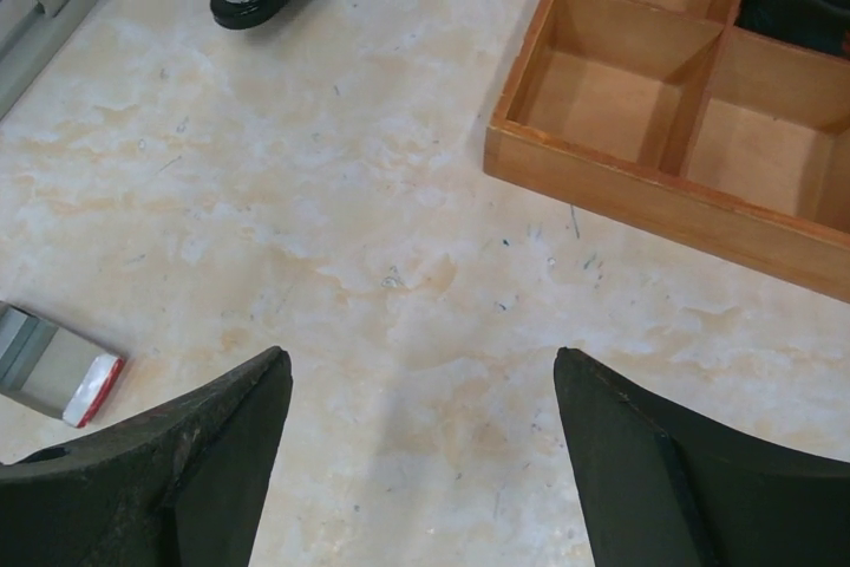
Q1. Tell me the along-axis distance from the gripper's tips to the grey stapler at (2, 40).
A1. About 21.6 cm

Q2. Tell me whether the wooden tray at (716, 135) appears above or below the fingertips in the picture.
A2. Above

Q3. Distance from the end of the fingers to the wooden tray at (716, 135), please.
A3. About 22.4 cm

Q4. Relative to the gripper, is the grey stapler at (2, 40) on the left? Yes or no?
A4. Yes

